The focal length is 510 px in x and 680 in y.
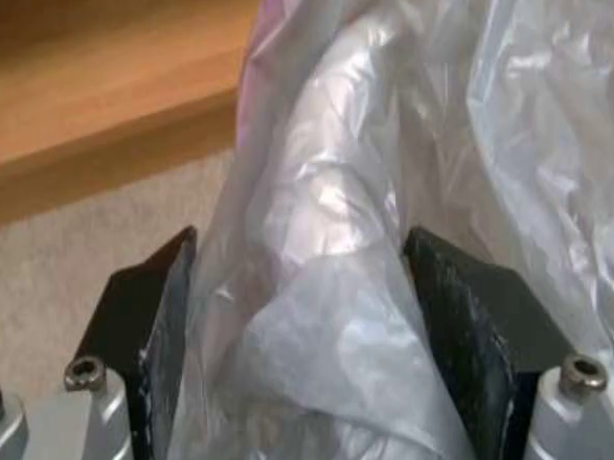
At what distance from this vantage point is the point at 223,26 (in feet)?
1.348

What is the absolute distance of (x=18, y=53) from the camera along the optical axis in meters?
0.395

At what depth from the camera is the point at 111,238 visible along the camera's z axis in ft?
1.306

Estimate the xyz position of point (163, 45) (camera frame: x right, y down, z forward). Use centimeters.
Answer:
(-11.5, -11.1, 40.3)

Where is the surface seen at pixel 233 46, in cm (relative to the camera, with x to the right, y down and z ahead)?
(-5.9, -10.8, 40.2)

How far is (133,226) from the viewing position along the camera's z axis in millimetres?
403

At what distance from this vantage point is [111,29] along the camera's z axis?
408 mm

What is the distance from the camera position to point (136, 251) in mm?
393

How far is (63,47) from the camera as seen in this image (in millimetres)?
399

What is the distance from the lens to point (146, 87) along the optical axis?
0.384 m

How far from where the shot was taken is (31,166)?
0.363 meters

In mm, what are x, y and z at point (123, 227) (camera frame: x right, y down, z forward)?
(-149, -1, 402)
